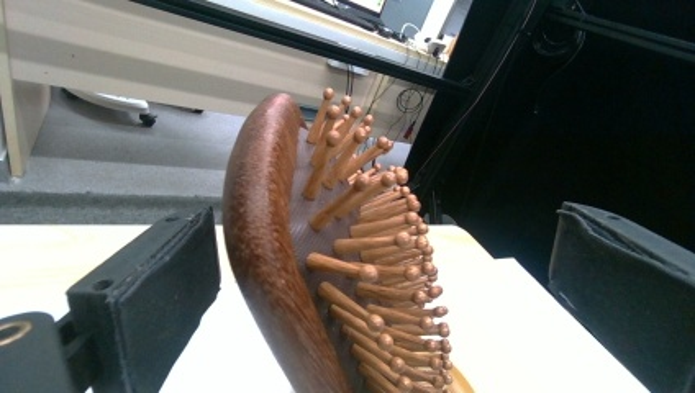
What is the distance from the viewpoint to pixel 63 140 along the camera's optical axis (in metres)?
1.350

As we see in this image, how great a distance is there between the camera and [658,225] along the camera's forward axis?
96.5 cm

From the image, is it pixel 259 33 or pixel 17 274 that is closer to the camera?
pixel 17 274

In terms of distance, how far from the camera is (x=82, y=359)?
55 mm

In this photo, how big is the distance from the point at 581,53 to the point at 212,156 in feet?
4.886

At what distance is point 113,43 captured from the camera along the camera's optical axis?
1.031 m

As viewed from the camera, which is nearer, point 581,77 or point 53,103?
point 581,77

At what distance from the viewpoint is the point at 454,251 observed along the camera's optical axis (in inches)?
19.42

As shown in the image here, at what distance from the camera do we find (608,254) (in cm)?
7.5

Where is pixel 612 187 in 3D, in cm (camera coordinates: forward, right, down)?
(106.4, 79.5, -2.8)

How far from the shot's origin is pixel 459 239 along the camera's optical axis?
0.529 meters

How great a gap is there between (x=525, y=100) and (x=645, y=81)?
1.173 feet

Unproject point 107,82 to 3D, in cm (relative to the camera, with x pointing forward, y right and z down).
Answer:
(109.3, -74.7, -35.3)

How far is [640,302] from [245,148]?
0.264 feet

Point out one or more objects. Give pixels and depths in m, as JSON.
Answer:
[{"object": "wooden hairbrush", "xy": [271, 246], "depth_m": 0.056}]

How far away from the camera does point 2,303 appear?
0.223m

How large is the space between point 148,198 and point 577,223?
1.404 metres

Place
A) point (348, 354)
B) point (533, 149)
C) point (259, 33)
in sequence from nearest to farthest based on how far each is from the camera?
point (348, 354), point (259, 33), point (533, 149)
